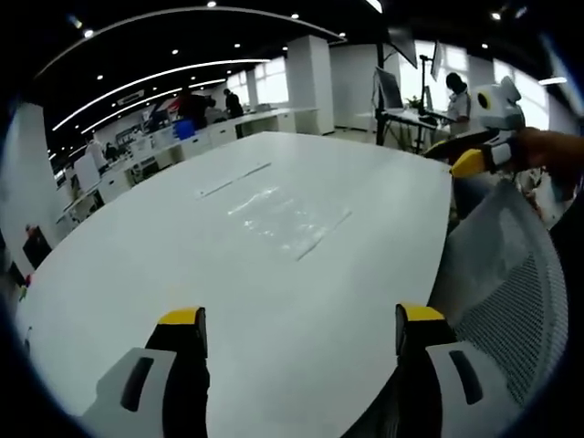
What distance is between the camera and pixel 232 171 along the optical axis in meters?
0.666

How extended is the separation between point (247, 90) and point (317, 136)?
5.979 meters

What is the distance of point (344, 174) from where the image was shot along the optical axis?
1.801 feet

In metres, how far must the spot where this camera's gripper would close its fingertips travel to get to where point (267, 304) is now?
0.135

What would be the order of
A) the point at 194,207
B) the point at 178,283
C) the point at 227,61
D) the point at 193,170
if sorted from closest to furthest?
the point at 178,283 < the point at 194,207 < the point at 193,170 < the point at 227,61

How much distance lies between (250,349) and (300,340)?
0.061 meters

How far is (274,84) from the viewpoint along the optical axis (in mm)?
4593

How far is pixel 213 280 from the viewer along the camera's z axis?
27.5 cm

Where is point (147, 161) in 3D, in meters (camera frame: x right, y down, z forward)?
(-3.159, -1.210, 3.034)

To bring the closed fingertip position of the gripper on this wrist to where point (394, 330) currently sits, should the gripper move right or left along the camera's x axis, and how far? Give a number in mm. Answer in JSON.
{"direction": "right", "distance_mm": 121}

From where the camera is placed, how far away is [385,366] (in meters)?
0.151

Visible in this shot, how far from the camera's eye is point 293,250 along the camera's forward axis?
1.048 feet

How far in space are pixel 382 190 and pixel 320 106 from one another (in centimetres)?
445.7

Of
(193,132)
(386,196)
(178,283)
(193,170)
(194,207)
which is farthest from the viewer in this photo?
(193,132)

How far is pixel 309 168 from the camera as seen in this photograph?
60.8 cm

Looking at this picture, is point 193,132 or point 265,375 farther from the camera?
point 193,132

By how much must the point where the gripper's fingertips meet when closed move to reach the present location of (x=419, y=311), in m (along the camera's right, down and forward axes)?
(0.070, 0.001, -0.042)

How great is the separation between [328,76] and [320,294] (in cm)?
512.3

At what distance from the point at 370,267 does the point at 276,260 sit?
0.146 meters

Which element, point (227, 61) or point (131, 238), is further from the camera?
point (227, 61)

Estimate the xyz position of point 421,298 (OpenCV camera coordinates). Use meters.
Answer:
(0.171, 0.110, 0.211)

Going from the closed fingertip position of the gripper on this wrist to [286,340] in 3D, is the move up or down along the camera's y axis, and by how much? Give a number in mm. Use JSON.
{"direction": "down", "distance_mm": 92}

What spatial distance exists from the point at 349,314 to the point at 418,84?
187.39 inches

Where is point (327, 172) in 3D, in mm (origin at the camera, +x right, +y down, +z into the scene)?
(91, -145, 574)

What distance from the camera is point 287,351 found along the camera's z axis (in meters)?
0.183

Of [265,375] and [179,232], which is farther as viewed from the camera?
[179,232]

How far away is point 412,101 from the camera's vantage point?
2469 millimetres
